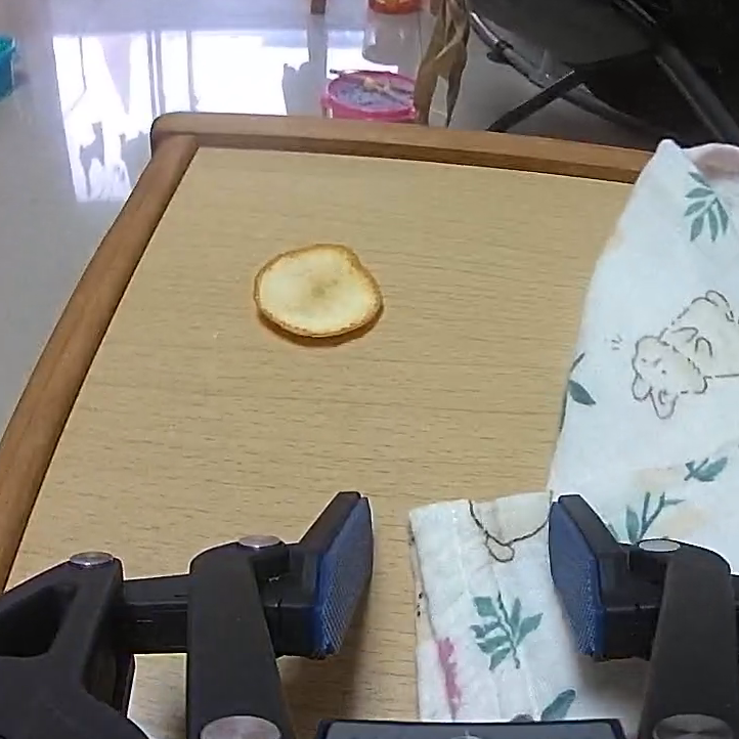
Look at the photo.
Question: Looking at the picture, what's the actual width of the round yellow slice at (317, 295) in m? A rough figure will do. Answer in JSON.
Answer: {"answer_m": 0.04}

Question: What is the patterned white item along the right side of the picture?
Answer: A printed cloth or garment

Question: Given the object at (481, 605) and the round yellow slice at (317, 295), return the one closer to the camera. Answer in JSON.
Answer: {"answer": "object at (481, 605)"}

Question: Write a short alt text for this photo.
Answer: A robot gripper reaches over a light wooden table holding a round, pale yellow slice and a white cloth with leaf and animal prints.

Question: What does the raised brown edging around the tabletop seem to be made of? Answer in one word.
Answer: Wood

